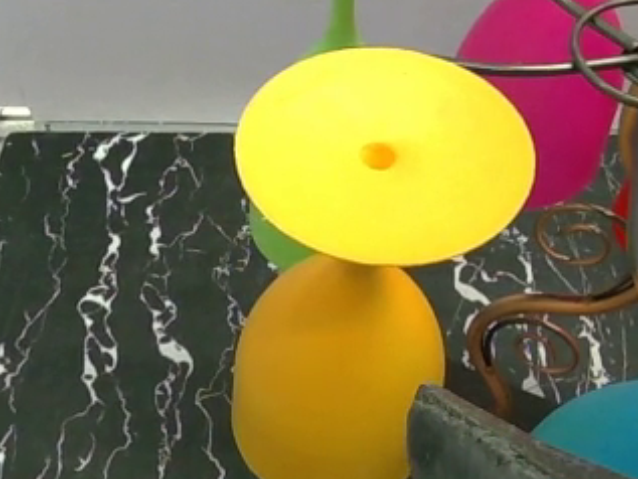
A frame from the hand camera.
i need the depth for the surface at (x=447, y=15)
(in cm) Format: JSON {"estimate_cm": 67.6}
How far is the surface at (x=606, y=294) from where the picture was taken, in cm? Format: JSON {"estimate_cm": 35.0}
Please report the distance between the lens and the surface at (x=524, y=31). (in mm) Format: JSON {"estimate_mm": 366}
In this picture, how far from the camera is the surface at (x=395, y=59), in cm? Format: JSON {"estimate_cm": 23.1}
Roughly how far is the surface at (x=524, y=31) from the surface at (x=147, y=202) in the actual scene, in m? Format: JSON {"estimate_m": 0.370}
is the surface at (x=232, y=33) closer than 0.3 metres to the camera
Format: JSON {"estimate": false}
